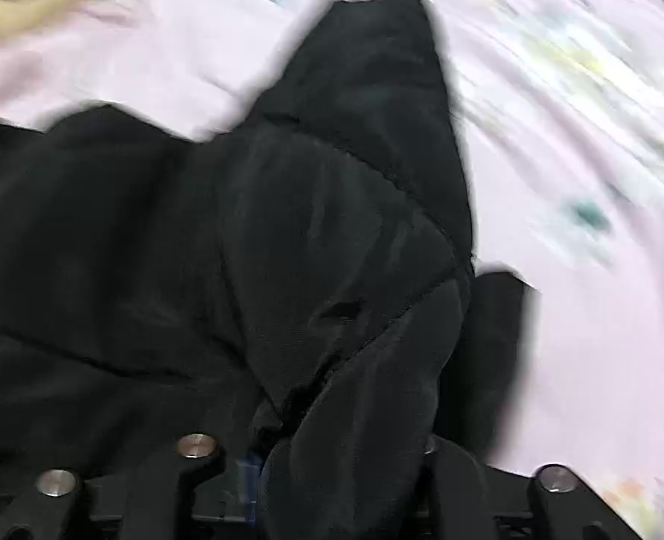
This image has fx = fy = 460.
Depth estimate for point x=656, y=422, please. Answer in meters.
The depth is 0.210 meters.
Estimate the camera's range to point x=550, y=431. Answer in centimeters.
Roughly 22.8 centimeters from the viewpoint.
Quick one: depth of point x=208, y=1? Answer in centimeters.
Estimated at 55.9 centimeters.
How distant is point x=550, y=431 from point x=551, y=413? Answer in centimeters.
They're about 1.1 centimeters apart.
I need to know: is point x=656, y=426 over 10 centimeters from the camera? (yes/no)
Yes.
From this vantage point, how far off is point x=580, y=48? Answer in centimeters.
Point x=580, y=48 sits about 37.7 centimeters away.
